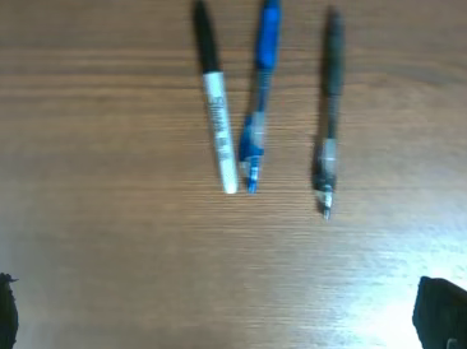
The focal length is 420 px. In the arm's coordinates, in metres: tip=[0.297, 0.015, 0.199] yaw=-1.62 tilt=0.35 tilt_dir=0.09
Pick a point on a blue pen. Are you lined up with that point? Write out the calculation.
Blue pen: pixel (253, 139)
Spot straight below the gripper: (235, 170)
Gap right in the image ~ 0.012 m
Gap up in the image ~ 0.023 m
Image right, in the arm's axes = (cos(yaw), sin(yaw)) = (cos(-1.62), sin(-1.62)) = (-0.049, -0.999)
Image up, in the arm's axes = (-sin(yaw), cos(yaw)) = (0.999, -0.049)
Move = gap right * image right + gap up * image up = 0.012 * (-0.049, -0.999) + 0.023 * (0.999, -0.049) = (0.022, -0.013) m
Goal = tip + move = (0.297, 0.015) + (0.022, -0.013) = (0.319, 0.002) m
Distance to move = sqrt(0.022**2 + (-0.013)**2) = 0.026 m
Lined up (within 0.02 m)? 0.026 >= 0.02, so no
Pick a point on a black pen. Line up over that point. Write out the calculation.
Black pen: pixel (207, 51)
Spot straight below the gripper: (235, 170)
Gap right in the image ~ -0.020 m
Gap up in the image ~ 0.084 m
Image right, in the arm's axes = (cos(yaw), sin(yaw)) = (cos(-1.62), sin(-1.62)) = (-0.049, -0.999)
Image up, in the arm's axes = (-sin(yaw), cos(yaw)) = (0.999, -0.049)
Move = gap right * image right + gap up * image up = -0.020 * (-0.049, -0.999) + 0.084 * (0.999, -0.049) = (0.085, 0.016) m
Goal = tip + move = (0.297, 0.015) + (0.085, 0.016) = (0.382, 0.031) m
Distance to move = sqrt(0.085**2 + 0.016**2) = 0.086 m
Already lined up (within 0.02 m)? 0.086 >= 0.02, so no
